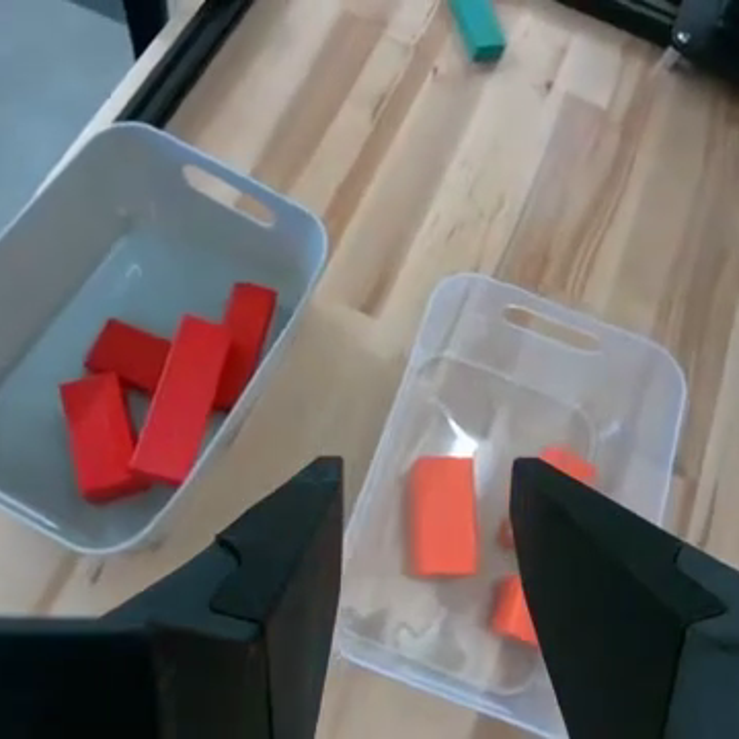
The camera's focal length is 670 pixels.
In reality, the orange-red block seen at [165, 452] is 1.2 inches wide.
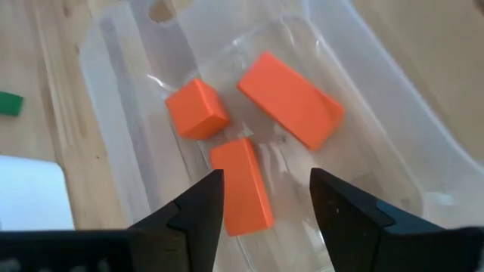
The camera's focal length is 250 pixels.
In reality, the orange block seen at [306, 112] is 1.1 inches wide.
